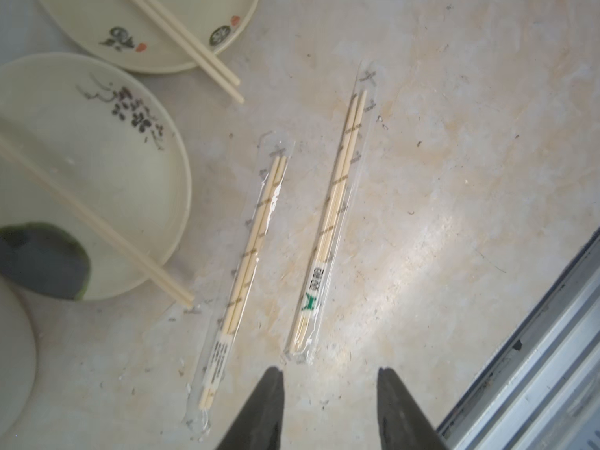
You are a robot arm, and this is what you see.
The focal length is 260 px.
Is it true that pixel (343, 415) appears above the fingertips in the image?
No.
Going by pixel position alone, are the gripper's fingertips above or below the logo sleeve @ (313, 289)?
Below.
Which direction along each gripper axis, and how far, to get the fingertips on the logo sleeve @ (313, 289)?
Left: 8mm, then down: 48mm, then forward: 104mm.
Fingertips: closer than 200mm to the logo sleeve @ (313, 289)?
Yes.
